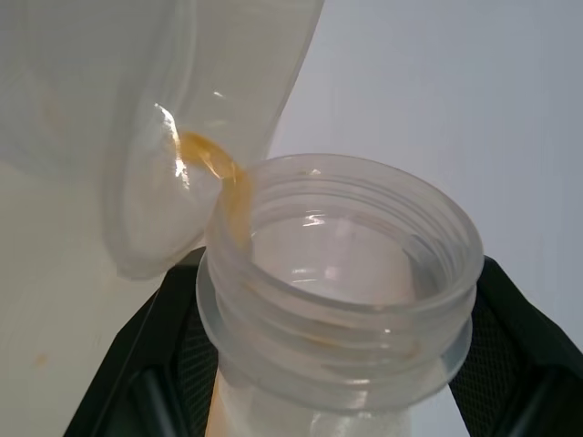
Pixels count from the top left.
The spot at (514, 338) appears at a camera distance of 64 millimeters.
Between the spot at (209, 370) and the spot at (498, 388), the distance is 56 millimeters.
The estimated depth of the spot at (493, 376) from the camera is 68 millimeters.
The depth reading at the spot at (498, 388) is 67 millimeters.
